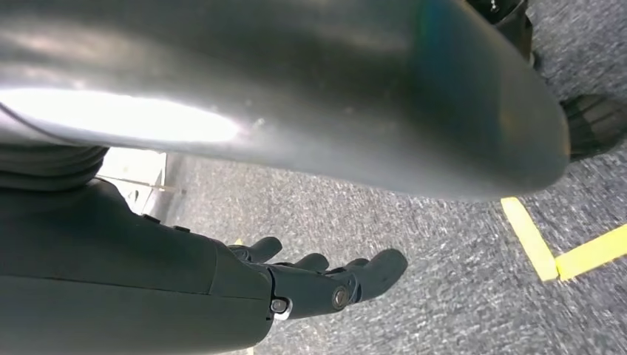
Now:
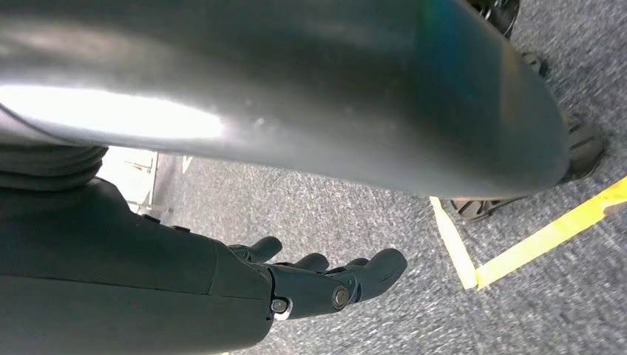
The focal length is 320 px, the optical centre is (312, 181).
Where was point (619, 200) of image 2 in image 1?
out of view
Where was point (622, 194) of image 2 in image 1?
out of view
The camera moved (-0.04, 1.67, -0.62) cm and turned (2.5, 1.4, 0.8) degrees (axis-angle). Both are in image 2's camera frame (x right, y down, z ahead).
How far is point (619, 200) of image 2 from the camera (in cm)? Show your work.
In image 1: out of view, so can't triangulate
Depth by eye: about 33.9 cm
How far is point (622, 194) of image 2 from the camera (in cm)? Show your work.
In image 1: out of view, so can't triangulate
Depth by eye: about 33.8 cm
